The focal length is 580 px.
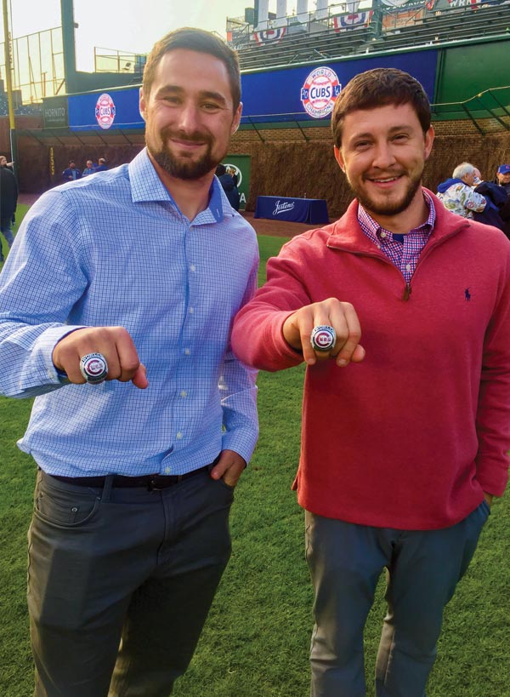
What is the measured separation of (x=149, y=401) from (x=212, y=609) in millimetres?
1475

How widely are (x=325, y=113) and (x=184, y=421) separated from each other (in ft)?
68.7

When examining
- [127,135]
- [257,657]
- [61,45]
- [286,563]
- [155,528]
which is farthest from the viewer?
[61,45]

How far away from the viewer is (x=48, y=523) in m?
1.53

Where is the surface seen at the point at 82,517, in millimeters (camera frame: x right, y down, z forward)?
(-445, 437, 1498)

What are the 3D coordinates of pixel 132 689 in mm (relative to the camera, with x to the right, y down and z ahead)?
(-398, 1103, 1875)

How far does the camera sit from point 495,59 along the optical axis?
54.3ft

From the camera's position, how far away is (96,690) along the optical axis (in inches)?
63.4

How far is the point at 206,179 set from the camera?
1.72 m

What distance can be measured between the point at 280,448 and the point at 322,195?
59.2 feet

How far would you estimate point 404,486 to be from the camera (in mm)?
1669

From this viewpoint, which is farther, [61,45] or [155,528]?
[61,45]

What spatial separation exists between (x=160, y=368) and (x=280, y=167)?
21.9 m

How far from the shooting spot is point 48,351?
3.91 feet

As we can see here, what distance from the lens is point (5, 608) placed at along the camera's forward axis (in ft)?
8.40

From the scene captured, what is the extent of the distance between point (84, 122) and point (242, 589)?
30.9 metres

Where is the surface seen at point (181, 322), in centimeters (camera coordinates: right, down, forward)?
(-20, -7, 160)

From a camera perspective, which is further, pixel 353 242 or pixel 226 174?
pixel 226 174

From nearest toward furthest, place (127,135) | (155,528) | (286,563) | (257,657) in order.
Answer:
1. (155,528)
2. (257,657)
3. (286,563)
4. (127,135)

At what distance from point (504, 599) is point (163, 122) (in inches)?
100.0

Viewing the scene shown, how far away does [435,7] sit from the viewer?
26.3 meters

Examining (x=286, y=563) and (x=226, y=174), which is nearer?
(x=286, y=563)

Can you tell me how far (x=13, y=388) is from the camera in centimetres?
129
